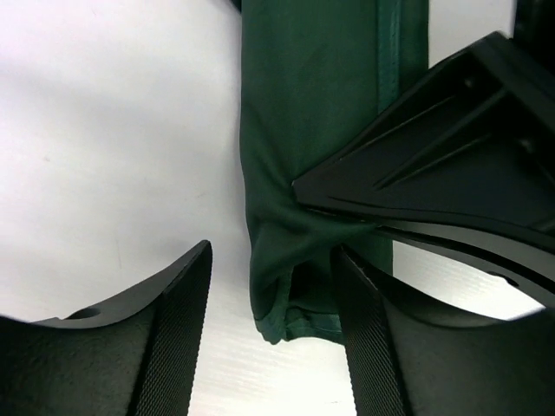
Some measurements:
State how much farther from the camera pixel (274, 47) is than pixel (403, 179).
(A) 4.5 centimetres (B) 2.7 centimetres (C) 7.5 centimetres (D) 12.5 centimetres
B
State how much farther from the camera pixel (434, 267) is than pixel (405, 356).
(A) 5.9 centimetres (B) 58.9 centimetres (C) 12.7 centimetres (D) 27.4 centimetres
C
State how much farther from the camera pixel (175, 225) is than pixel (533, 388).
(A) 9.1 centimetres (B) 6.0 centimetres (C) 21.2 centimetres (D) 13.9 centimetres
D
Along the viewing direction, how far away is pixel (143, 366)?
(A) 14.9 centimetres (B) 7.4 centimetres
B
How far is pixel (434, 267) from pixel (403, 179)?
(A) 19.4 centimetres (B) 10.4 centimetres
B
